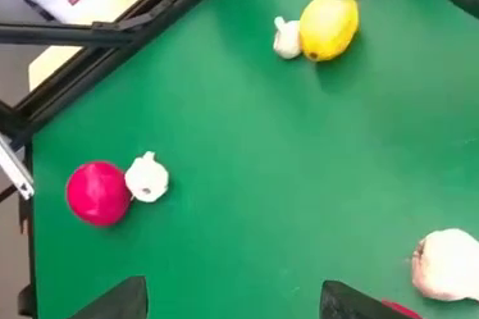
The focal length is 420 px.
Is the lemon on the gripper's right or left side?
(a) left
(b) right
b
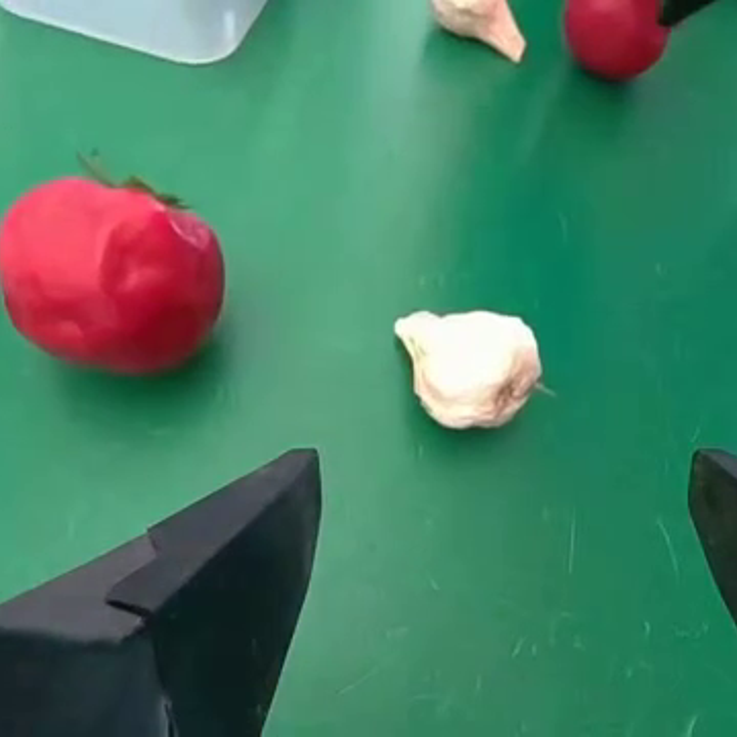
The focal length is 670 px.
Is the glossy round red fruit at pixel 107,256 on the gripper's right or left side?
(a) right
(b) left
b
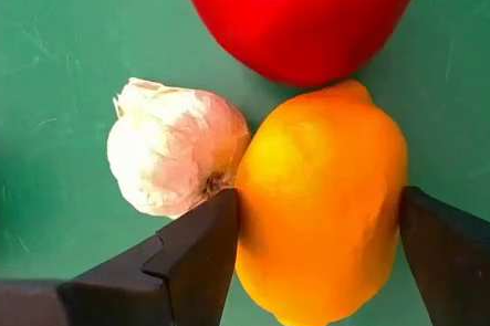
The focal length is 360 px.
Is the white garlic bulb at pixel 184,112 on the gripper's right or left side?
(a) left
(b) right
a
